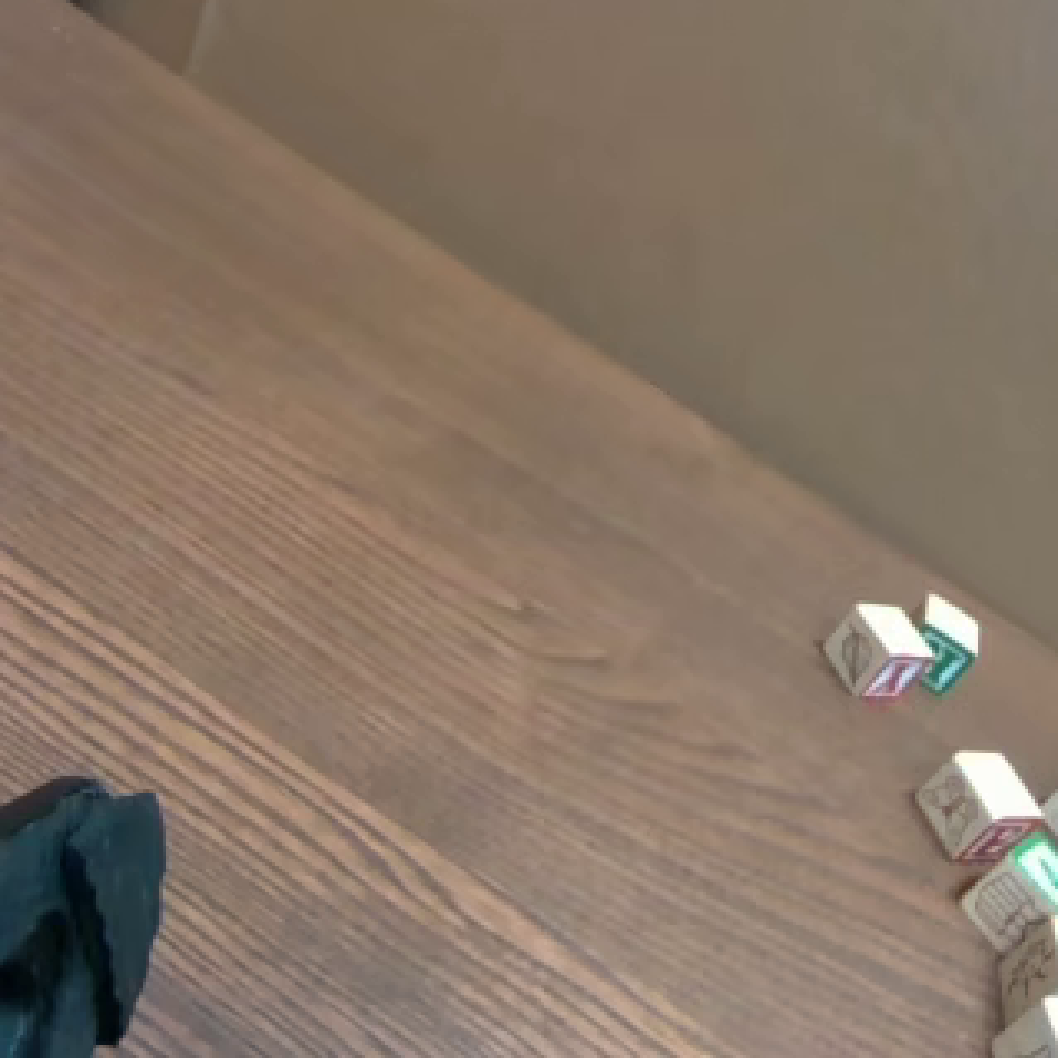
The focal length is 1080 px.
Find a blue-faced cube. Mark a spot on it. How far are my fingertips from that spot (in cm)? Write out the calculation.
Where the fingertips would meet: at (642, 844), depth ≈ 9.5 cm
Blue-faced cube: at (950, 625), depth ≈ 50.6 cm
Forward = object depth - fingertip depth = 50.6 - 9.5 = 41.1 cm
Right of the fingertips ≈ 14.1 cm
Down from the fingertips ≈ 4.2 cm
Straight-line distance = √(forward² + right² + down²) = √(41.1² + 14.1² + 4.2²) = 43.7 cm
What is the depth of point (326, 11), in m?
0.655
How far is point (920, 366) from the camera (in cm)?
60.8
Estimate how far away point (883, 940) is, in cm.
35.9
